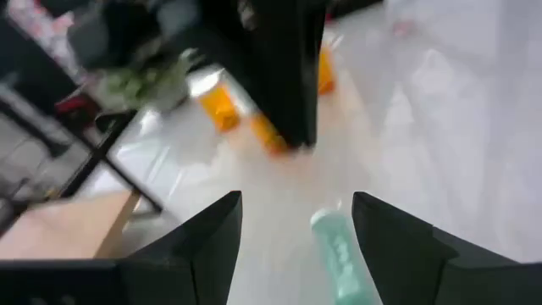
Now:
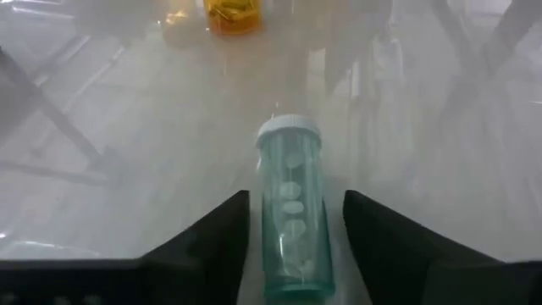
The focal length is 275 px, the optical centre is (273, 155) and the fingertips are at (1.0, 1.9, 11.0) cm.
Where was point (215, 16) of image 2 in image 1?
[268, 145]
